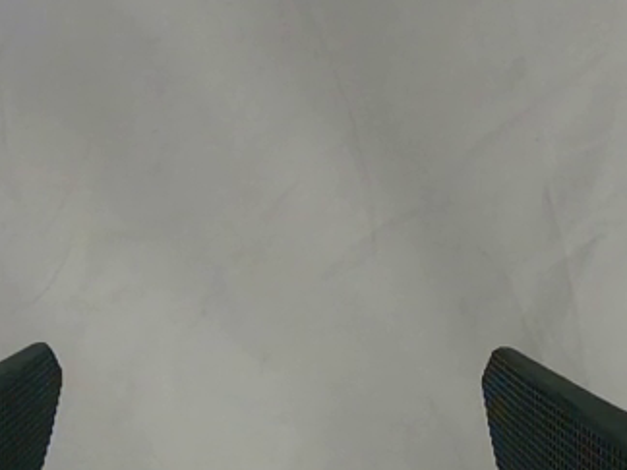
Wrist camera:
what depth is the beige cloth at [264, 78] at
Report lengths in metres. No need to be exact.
Approx. 0.33 m.
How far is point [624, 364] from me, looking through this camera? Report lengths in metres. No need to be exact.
Approx. 0.37 m.
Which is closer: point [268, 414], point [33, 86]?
Point [33, 86].
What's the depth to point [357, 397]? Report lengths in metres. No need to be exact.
Approx. 0.38 m.
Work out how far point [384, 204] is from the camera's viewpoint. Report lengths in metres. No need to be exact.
Approx. 0.35 m.
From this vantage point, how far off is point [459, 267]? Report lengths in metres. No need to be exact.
Approx. 0.36 m.
